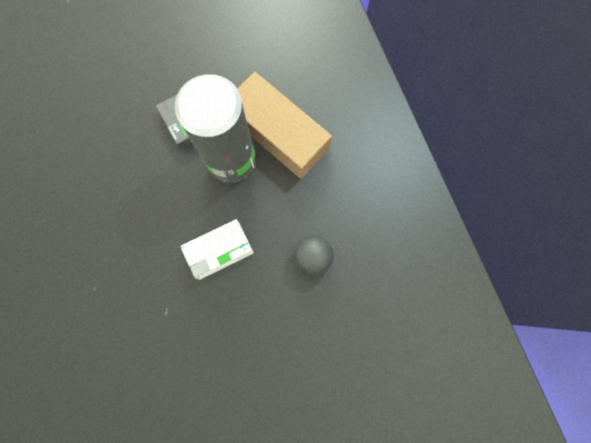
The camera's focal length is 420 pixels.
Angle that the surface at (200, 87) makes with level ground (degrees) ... 0
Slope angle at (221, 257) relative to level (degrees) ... 1
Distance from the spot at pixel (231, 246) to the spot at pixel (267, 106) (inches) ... 5.9
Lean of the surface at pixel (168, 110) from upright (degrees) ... 90
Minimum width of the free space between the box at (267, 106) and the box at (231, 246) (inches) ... 3.2
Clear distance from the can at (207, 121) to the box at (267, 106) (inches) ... 0.3
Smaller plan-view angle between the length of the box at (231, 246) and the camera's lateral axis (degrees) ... 26
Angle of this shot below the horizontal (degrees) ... 79
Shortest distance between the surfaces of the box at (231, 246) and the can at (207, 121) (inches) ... 1.8
